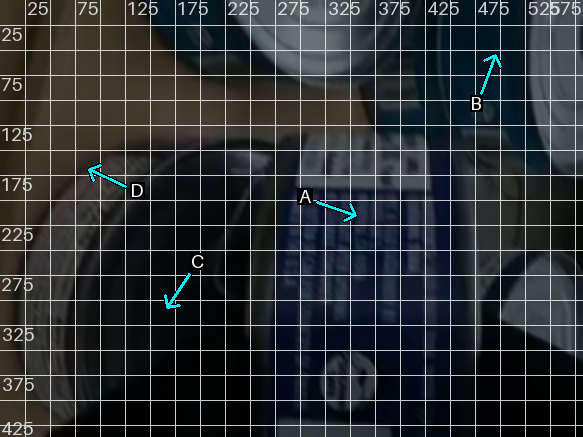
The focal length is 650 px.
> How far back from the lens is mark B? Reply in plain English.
Somewhere near 7.7 in.
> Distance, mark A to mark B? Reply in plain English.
Roughly 4.9 in.
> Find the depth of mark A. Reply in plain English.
The depth is 3.7 in.
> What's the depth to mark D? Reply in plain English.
Somewhere near 6.3 in.
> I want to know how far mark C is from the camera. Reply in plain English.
Around 5.4 in.
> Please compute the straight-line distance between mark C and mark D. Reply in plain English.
About 1.7 in apart.
